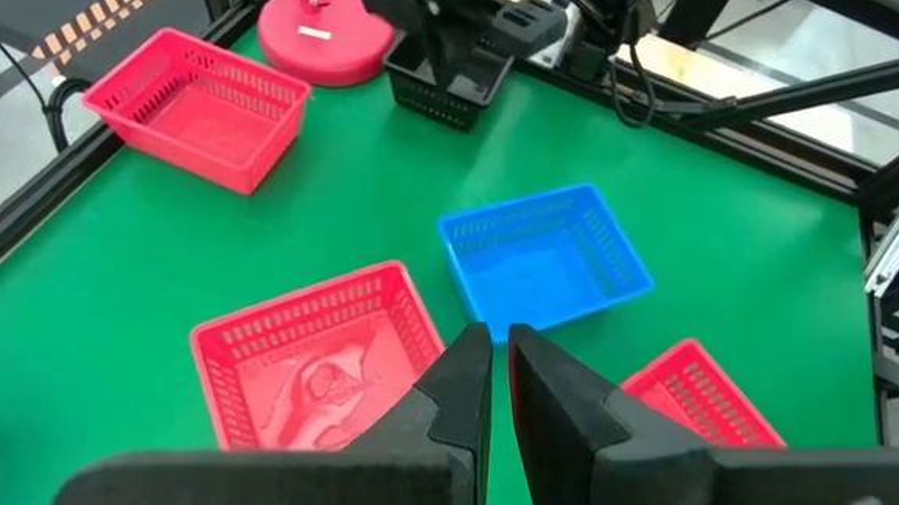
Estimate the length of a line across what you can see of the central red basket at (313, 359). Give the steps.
Physical span: about 15.1 cm
Opposite edges: (208, 407), (435, 329)
Span in the image = sqrt((435 - 208)^2 + (407 - 329)^2) = 240 px
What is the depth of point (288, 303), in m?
0.354
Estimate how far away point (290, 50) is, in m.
0.518
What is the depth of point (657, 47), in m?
0.659
